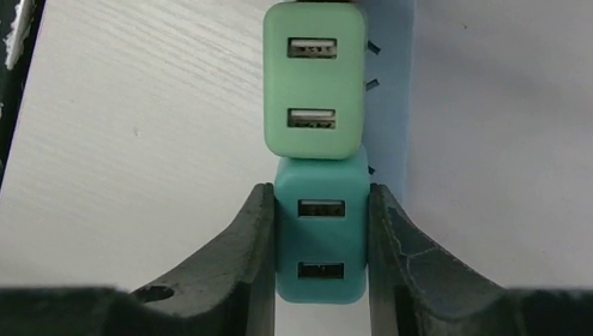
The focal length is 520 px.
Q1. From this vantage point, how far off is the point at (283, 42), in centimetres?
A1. roughly 12.6 centimetres

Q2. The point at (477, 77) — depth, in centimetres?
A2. roughly 19.7 centimetres

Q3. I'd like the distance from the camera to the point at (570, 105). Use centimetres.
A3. roughly 19.5 centimetres

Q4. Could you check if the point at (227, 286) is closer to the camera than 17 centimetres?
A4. yes

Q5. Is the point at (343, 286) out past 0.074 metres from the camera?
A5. yes

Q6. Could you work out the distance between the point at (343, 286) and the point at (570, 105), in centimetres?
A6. roughly 12.2 centimetres

